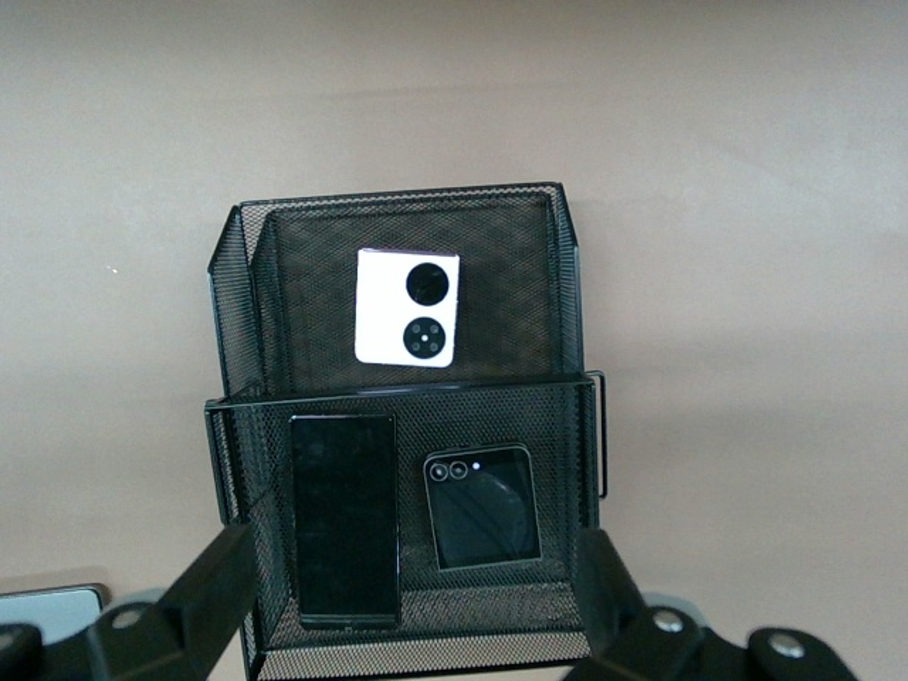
Q: how much to nudge the hand left or right for the phone at column 345, row 454
Measure in cm. Just the number. Positive means right.
A: -6.2
Q: How much reach is still needed along the approach axis to get level with the phone at column 345, row 454? Measure in cm. Just the number.
A: 20.0
